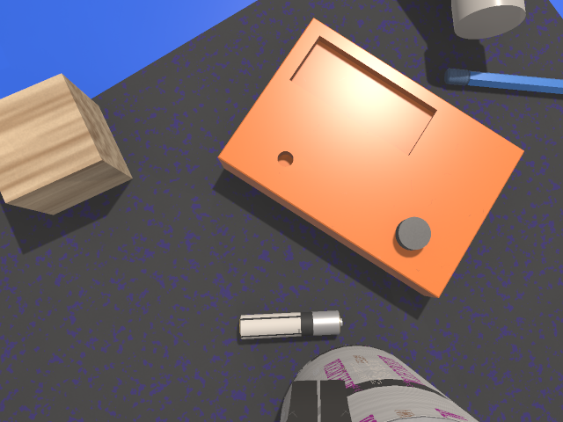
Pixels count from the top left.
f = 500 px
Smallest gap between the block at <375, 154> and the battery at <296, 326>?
about 2.7 centimeters
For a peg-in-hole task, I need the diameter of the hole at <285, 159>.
about 0.7 centimeters
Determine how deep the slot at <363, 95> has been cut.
about 0.5 centimeters
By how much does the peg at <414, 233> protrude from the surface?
about 0.7 centimeters
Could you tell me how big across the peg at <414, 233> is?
about 1.4 centimeters
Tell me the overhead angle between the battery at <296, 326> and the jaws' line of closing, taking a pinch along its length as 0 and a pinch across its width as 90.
about 1 deg
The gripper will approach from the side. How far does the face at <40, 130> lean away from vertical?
about 90 deg
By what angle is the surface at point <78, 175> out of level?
about 89 deg
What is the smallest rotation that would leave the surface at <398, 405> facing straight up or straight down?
about 90 deg
